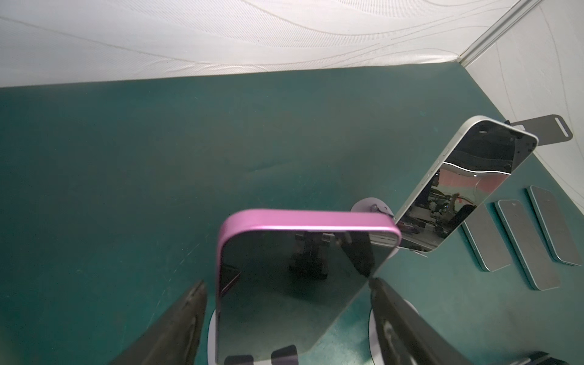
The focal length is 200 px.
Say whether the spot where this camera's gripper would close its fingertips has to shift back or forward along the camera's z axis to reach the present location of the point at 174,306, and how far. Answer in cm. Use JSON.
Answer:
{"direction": "back", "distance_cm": 2.0}

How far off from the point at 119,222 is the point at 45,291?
68mm

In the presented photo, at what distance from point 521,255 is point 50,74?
734 millimetres

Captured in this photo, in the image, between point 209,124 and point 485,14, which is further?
point 485,14

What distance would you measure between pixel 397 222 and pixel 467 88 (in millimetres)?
569

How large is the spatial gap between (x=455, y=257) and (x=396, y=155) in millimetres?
174

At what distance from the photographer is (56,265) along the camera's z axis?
182mm

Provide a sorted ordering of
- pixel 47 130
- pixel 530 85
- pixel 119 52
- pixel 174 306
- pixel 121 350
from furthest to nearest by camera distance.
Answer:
pixel 530 85, pixel 119 52, pixel 47 130, pixel 121 350, pixel 174 306

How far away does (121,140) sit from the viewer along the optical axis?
24.0 cm

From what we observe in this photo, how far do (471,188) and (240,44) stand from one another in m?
0.336

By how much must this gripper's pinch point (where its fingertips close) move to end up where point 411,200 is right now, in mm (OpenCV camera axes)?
(121, -28, 107)

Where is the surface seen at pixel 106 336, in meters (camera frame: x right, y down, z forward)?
(-0.156, 0.129, 0.175)

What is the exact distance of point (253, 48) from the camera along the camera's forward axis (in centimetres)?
32.3

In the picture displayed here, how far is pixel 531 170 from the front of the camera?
0.484 metres

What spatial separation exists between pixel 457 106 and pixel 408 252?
0.409 meters

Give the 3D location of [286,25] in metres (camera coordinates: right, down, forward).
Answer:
(-0.004, -0.214, 0.312)

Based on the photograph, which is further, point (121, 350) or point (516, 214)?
point (516, 214)

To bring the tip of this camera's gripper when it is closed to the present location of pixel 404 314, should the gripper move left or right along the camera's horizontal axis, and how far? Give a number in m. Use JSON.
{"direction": "right", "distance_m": 0.041}

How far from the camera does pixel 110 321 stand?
17.9cm

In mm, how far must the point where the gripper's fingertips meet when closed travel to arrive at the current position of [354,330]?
196

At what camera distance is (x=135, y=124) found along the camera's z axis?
0.826 feet

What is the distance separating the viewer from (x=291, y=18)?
306 mm

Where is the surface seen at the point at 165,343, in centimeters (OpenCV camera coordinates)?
(-3.8, 4.9, 6.4)

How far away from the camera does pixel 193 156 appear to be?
257 mm

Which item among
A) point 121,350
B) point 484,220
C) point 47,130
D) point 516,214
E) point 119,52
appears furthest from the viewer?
point 516,214

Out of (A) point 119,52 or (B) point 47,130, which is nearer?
(B) point 47,130

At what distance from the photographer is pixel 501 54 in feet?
1.853
